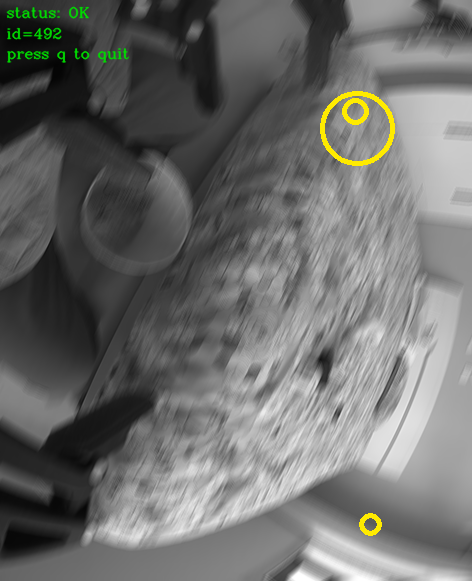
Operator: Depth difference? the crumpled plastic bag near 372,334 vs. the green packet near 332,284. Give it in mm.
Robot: 229 millimeters
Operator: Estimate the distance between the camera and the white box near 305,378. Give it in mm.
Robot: 505 millimeters
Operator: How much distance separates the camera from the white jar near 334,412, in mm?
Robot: 700 millimeters
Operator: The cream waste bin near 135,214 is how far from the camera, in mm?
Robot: 713 millimeters
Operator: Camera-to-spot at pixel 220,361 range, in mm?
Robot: 392 millimeters
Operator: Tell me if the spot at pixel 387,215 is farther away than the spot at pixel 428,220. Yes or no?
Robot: no
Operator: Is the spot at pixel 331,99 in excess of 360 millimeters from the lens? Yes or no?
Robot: yes
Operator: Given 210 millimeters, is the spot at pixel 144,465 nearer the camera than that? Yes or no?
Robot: no
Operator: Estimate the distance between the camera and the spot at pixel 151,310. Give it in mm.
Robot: 503 millimeters
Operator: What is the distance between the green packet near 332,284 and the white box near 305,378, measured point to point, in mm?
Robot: 205 millimeters
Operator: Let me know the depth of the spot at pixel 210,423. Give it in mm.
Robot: 387 millimeters
